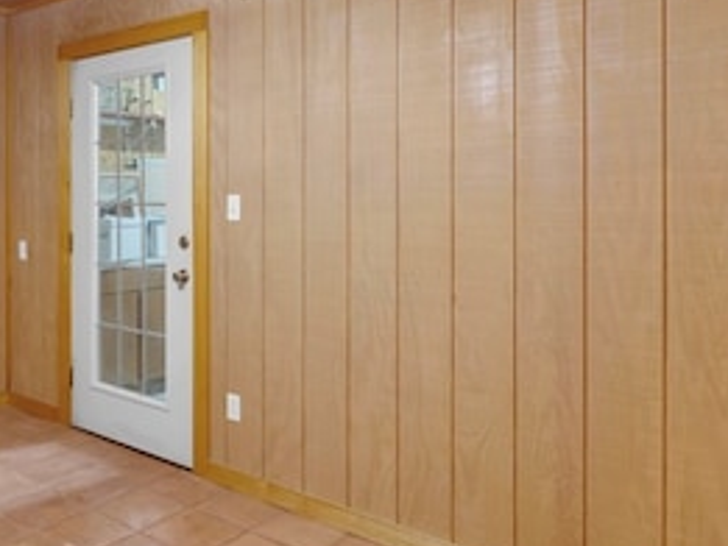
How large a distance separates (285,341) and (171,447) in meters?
0.89

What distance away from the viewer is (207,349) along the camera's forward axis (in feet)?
11.2

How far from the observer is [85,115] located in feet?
12.2

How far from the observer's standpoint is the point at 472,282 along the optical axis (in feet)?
9.18

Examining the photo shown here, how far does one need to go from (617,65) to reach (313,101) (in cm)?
109

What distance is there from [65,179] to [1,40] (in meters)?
1.04

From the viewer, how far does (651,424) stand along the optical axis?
2587 millimetres

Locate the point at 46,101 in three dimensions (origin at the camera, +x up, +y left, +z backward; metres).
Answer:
(0.98, 1.81, -3.88)

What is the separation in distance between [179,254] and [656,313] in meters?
1.96

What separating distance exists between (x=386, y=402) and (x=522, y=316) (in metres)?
0.63

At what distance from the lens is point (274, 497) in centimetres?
330

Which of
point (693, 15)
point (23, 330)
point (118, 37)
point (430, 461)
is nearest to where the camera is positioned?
point (693, 15)

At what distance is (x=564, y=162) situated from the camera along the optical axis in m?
2.61

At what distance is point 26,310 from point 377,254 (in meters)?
2.36

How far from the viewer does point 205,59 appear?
10.7 feet

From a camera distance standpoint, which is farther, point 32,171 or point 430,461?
point 32,171

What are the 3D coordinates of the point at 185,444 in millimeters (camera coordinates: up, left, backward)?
(-813, 872, -3535)

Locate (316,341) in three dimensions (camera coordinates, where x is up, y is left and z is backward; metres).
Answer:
(-0.27, 0.23, -3.14)

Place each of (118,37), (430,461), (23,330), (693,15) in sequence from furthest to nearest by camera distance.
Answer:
(23,330)
(118,37)
(430,461)
(693,15)

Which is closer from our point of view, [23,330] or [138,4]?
[138,4]

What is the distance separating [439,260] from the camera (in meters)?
2.84

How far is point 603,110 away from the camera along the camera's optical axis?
255 centimetres

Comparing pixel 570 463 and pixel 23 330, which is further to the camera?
pixel 23 330
